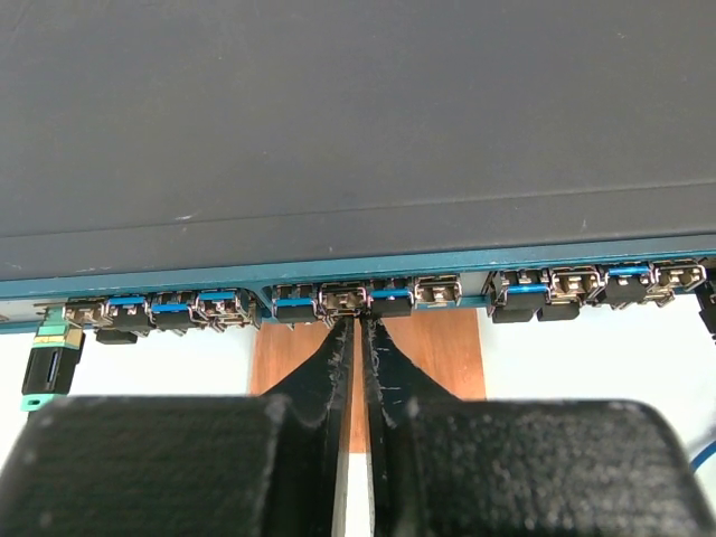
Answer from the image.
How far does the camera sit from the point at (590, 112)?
13.8cm.
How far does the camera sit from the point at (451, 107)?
14.3cm.
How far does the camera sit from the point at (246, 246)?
12.9cm.
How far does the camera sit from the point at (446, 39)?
15.6cm.
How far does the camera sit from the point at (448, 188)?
13.1cm.
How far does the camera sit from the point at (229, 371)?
43.0cm.
